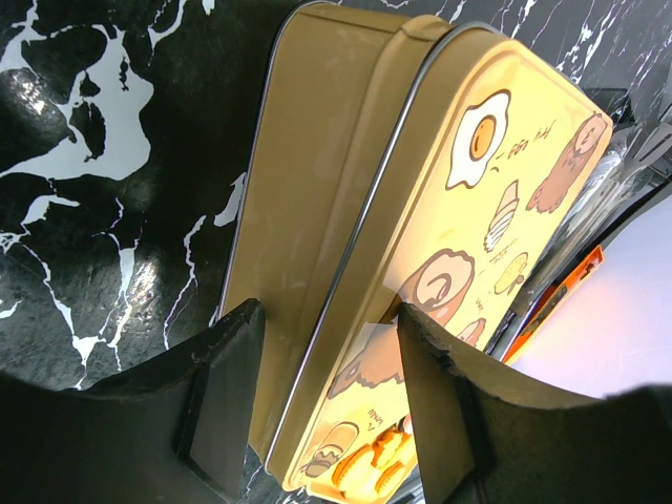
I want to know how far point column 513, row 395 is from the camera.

Roughly 6.5 cm.

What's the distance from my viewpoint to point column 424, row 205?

Around 11.1 cm.

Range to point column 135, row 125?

Roughly 11.6 cm from the viewpoint.

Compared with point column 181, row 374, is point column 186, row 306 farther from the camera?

yep

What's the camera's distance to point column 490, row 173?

The depth is 13.2 cm.

